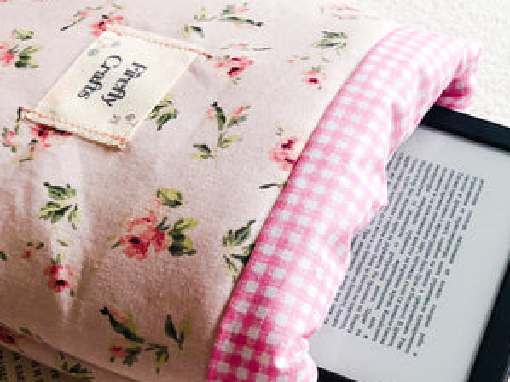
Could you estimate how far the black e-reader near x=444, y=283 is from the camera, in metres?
I'd say 0.427 m.
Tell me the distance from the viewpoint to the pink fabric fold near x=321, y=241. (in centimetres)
It's 39.2 cm away.
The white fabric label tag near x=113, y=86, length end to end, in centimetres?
I'd guess 5.5 cm.
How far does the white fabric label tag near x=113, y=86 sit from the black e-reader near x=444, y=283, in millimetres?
Straight line: 127 mm.
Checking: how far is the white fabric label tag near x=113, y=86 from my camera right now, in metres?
I'd estimate 0.420 m.
